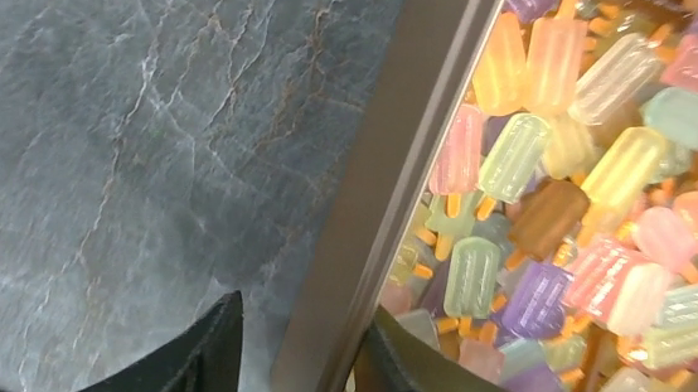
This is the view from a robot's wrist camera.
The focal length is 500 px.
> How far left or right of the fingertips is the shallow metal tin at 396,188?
22mm to the right
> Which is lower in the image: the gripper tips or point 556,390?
point 556,390
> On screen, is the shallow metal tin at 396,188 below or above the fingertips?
above
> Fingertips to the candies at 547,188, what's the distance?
91mm
